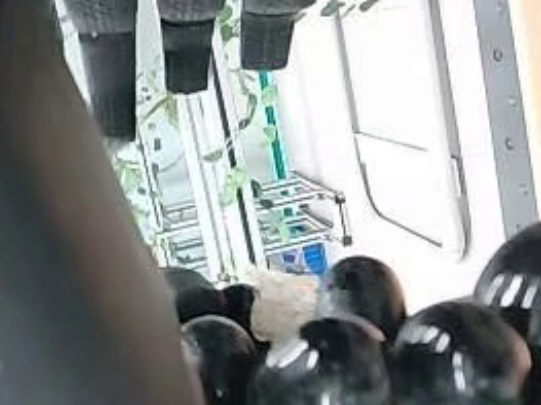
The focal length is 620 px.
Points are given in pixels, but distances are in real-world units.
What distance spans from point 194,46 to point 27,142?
0.441 feet

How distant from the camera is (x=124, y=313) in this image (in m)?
0.07

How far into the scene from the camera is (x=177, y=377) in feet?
0.25

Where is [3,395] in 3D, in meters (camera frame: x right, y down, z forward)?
(-0.026, 0.020, 0.059)

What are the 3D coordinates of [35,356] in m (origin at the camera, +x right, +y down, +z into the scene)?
(-0.023, 0.016, 0.060)

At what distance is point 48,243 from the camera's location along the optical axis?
0.191ft

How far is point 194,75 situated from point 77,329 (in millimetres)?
141

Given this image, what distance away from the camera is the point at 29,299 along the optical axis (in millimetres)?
58

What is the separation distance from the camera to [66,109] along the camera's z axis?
6.0 cm

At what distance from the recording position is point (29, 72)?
55 millimetres

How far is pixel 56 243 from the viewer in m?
0.06

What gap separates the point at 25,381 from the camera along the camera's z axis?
60 mm

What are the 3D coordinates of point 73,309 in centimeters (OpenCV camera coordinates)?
(-2.0, 1.1, 6.1)

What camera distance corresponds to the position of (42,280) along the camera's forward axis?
0.191 feet
